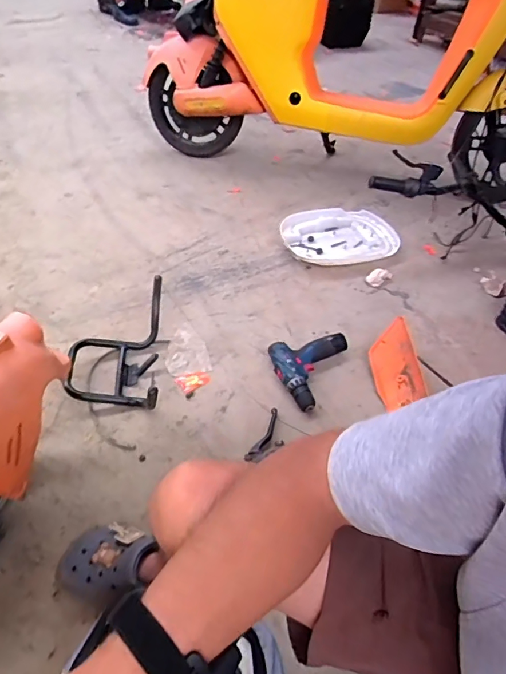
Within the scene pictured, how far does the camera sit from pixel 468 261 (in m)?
1.35

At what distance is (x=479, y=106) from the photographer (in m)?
1.41

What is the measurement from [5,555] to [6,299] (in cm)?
64.0

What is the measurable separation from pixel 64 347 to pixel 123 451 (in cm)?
33.4

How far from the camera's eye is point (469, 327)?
1169mm

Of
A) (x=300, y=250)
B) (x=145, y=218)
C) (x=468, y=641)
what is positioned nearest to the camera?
(x=468, y=641)

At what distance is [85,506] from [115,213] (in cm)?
95.4

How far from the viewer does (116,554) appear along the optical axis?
2.255 ft

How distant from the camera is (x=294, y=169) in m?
1.71

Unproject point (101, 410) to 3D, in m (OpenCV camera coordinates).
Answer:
(-0.309, 0.150, 0.926)

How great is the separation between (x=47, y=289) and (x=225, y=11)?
1002 millimetres

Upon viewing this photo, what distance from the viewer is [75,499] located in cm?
80.8

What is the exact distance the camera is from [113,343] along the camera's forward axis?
1033 millimetres

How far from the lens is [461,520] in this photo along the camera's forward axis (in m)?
0.26

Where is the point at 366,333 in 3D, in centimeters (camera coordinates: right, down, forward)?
(28.0, -0.9, 112.3)

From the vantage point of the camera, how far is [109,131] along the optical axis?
1.92m

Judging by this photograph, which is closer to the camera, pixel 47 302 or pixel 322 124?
pixel 47 302

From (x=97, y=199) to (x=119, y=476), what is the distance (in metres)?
0.99

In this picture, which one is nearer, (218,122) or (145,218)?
(145,218)

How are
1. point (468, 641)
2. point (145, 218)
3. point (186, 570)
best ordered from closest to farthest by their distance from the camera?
point (186, 570) → point (468, 641) → point (145, 218)

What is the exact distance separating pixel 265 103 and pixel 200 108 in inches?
8.79

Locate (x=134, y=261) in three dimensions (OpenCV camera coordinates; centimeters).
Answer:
(-33.2, -21.3, 127.3)

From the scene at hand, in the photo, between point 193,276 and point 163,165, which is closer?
point 193,276
